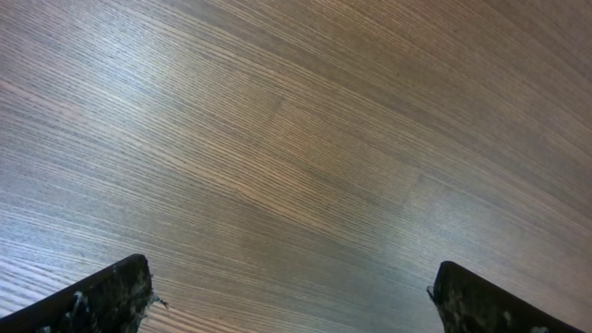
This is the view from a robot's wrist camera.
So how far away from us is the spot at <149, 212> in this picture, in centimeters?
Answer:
26.3 cm.
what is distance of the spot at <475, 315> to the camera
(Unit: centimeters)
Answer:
7.5 cm.
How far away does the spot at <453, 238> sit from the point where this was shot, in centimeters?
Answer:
33.7 cm.
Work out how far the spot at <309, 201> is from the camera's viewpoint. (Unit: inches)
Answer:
11.5 in.
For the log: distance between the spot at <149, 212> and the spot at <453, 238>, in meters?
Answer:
0.318 m.
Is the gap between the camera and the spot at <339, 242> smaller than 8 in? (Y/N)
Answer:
N.
